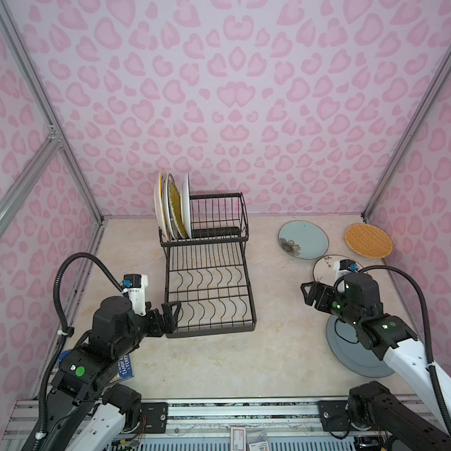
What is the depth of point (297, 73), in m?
0.844
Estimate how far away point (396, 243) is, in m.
1.085
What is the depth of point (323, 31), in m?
0.767
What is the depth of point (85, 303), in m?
0.990
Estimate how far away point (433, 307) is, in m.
0.903
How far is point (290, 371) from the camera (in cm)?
83.0
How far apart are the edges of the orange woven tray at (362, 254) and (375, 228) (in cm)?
14.5
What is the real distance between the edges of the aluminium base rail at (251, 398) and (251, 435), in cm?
8.5
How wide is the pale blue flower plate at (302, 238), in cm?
20.1
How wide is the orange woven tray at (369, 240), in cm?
18.4
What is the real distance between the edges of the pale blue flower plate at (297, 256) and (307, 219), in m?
0.190
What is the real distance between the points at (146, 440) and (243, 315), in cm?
42.5
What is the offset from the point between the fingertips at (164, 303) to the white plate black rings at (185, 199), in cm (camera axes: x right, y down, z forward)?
4.5, -27.5, 6.5
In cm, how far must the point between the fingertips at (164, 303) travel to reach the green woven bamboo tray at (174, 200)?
27.8
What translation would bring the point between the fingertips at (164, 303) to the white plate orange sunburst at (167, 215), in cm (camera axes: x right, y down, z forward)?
0.0, -22.7, 4.2
